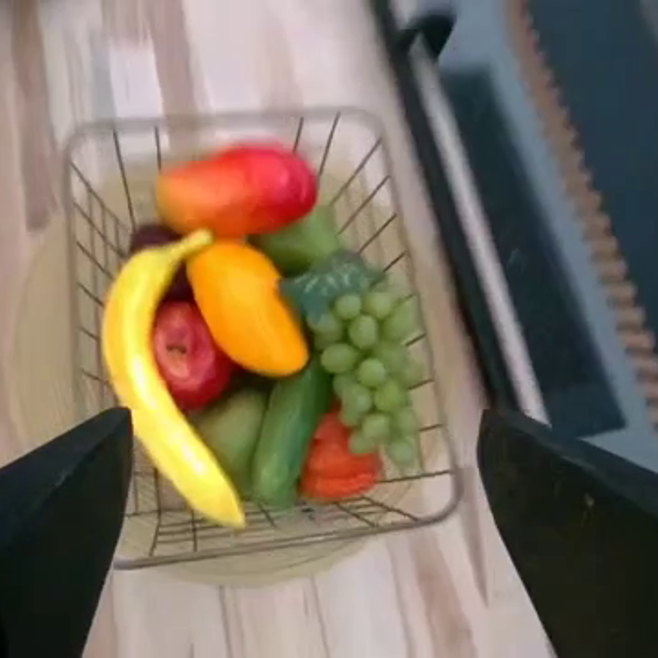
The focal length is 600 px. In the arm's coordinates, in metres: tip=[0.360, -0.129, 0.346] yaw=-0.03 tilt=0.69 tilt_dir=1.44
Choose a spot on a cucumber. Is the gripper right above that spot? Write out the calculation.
Cucumber: at (291, 430)
Where the gripper would land: (231, 503)
Error right in the picture ≈ 0.036 m
Error up in the picture ≈ 0.044 m
Picture right, in the arm's axes = (cos(yaw), sin(yaw)) = (cos(-0.03), sin(-0.03)) = (1.000, -0.030)
Picture up, in the arm's axes = (-sin(yaw), cos(yaw)) = (0.030, 1.000)
Move = error right * picture right + error up * picture up = 0.036 * (1.000, -0.030) + 0.044 * (0.030, 1.000) = (0.037, 0.043) m
Target = tip + move = (0.360, -0.129) + (0.037, 0.043) = (0.397, -0.086) m
Length of the move = sqrt(0.037^2 + 0.043^2) = 0.057 m
Lined up (within 0.02 m)? 0.057 >= 0.02, so no
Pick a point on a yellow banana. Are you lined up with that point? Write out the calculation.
Yellow banana: at (139, 386)
Where the gripper would land: (231, 503)
Error right in the picture ≈ -0.057 m
Error up in the picture ≈ 0.067 m
Picture right, in the arm's axes = (cos(yaw), sin(yaw)) = (cos(-0.03), sin(-0.03)) = (1.000, -0.030)
Picture up, in the arm's axes = (-sin(yaw), cos(yaw)) = (0.030, 1.000)
Move = error right * picture right + error up * picture up = -0.057 * (1.000, -0.030) + 0.067 * (0.030, 1.000) = (-0.055, 0.069) m
Target = tip + move = (0.360, -0.129) + (-0.055, 0.069) = (0.305, -0.060) m
Length of the move = sqrt((-0.055)^2 + 0.069^2) = 0.088 m
Lined up (within 0.02 m)? 0.088 >= 0.02, so no
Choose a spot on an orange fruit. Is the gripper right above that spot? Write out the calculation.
Orange fruit: at (245, 309)
Where the gripper would land: (231, 503)
Error right in the picture ≈ 0.005 m
Error up in the picture ≈ 0.112 m
Picture right, in the arm's axes = (cos(yaw), sin(yaw)) = (cos(-0.03), sin(-0.03)) = (1.000, -0.030)
Picture up, in the arm's axes = (-sin(yaw), cos(yaw)) = (0.030, 1.000)
Move = error right * picture right + error up * picture up = 0.005 * (1.000, -0.030) + 0.112 * (0.030, 1.000) = (0.008, 0.112) m
Target = tip + move = (0.360, -0.129) + (0.008, 0.112) = (0.368, -0.017) m
Length of the move = sqrt(0.008^2 + 0.112^2) = 0.112 m
Lined up (within 0.02 m)? 0.112 >= 0.02, so no
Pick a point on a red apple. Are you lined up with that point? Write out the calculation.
Red apple: at (192, 353)
Where the gripper would land: (231, 503)
Error right in the picture ≈ -0.027 m
Error up in the picture ≈ 0.095 m
Picture right, in the arm's axes = (cos(yaw), sin(yaw)) = (cos(-0.03), sin(-0.03)) = (1.000, -0.030)
Picture up, in the arm's axes = (-sin(yaw), cos(yaw)) = (0.030, 1.000)
Move = error right * picture right + error up * picture up = -0.027 * (1.000, -0.030) + 0.095 * (0.030, 1.000) = (-0.024, 0.096) m
Target = tip + move = (0.360, -0.129) + (-0.024, 0.096) = (0.336, -0.033) m
Length of the move = sqrt((-0.024)^2 + 0.096^2) = 0.099 m
Lined up (within 0.02 m)? 0.099 >= 0.02, so no
